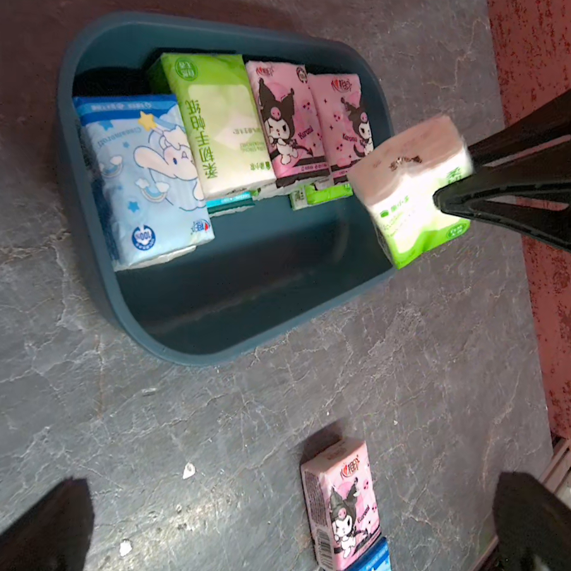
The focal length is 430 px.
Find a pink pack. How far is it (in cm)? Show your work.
Position in the image: (339, 489)
Edges: (307, 511), (375, 499)
Size in the image = sqrt((375 - 307)^2 + (511 - 499)^2) = 69 px
Real size: about 5.5 cm
Depth = focal length * real size / size in the image = 430 * 5.5 / 69 = 34.3 cm
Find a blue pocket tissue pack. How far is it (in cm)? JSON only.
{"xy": [137, 144], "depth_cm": 19.9}
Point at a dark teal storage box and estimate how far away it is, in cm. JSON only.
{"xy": [284, 263], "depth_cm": 33.1}
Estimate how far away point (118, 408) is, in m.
0.242
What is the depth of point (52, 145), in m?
0.233
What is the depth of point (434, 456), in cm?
44.9
